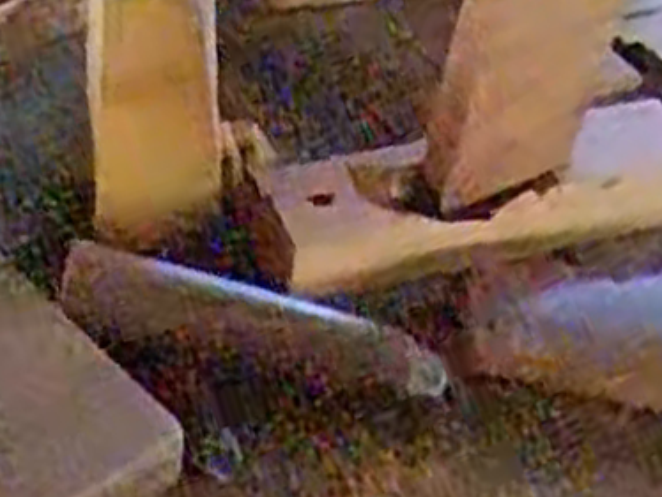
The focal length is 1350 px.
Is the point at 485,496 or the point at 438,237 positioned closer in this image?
the point at 485,496

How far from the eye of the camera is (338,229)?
518 millimetres

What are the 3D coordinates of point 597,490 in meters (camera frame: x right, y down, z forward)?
(0.090, 0.082, 0.480)

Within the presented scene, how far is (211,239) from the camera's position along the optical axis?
0.493m

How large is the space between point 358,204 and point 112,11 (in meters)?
0.127

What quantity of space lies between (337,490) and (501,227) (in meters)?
0.130

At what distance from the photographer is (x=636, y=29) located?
675 millimetres

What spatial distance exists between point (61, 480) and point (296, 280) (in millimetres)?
126

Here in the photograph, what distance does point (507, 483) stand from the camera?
18.57 inches

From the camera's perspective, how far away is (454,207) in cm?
52.7

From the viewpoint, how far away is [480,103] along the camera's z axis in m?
0.507

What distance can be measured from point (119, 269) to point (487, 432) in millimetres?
139

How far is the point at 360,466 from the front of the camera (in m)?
0.470

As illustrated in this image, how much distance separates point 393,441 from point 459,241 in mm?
92

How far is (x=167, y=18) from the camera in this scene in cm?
46.2

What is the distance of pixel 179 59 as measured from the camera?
47.5cm

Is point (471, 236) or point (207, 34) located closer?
point (207, 34)

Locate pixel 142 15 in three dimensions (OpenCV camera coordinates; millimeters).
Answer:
(-65, -80, 456)

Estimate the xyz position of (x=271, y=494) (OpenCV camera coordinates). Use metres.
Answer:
(-0.020, 0.083, 0.464)

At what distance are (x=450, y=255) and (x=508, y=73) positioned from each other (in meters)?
0.074
